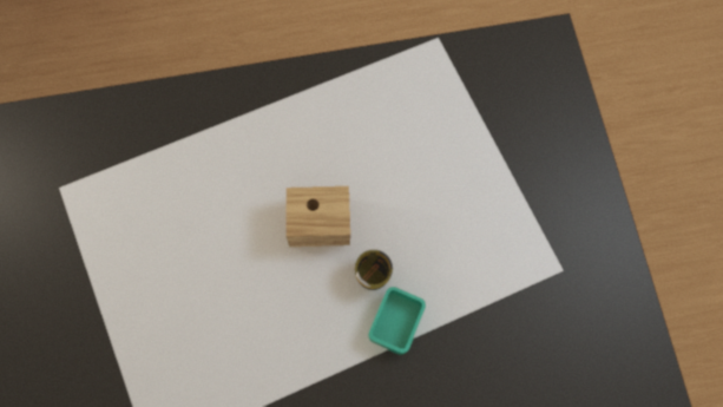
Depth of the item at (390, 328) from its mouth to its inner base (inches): 1.0
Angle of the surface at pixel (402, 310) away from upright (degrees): 90
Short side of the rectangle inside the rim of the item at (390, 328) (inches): 1.8
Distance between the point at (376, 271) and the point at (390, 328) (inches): 3.0
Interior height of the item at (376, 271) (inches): 1.5
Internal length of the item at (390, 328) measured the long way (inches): 2.5
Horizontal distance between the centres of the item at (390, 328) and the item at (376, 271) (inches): 2.7
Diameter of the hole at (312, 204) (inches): 0.7
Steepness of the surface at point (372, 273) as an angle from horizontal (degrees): 0
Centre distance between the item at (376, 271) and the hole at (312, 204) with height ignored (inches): 4.4
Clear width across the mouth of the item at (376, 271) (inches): 1.7
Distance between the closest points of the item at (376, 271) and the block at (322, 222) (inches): 1.0
